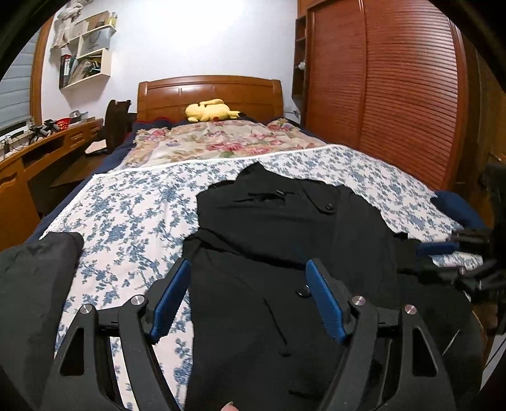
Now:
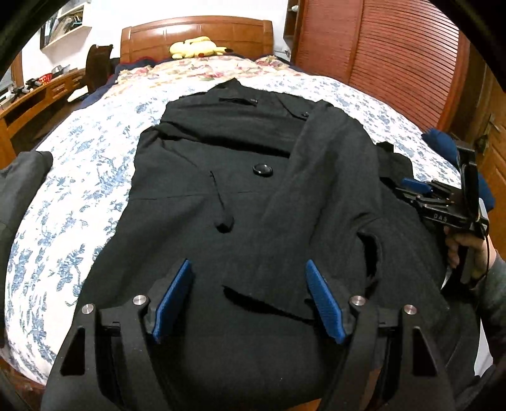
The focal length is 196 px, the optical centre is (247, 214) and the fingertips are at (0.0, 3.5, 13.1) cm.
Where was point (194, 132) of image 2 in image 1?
[237, 247]
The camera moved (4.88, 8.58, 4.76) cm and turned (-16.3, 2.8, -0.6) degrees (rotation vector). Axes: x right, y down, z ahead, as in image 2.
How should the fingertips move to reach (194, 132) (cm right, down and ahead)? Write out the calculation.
Match in image 1: (237, 247)
Lens distortion: too large to triangulate
Depth by eye ≈ 27.1 cm
Right of the camera ≈ -8.0 cm
Down from the camera ≈ -12.3 cm
From the fingertips = (right, down, depth) - fingertips = (-8.0, -12.3, 27.1) - (0.0, 3.5, 13.1) = (-8.0, -15.8, 14.0) cm
Between the fingers? no
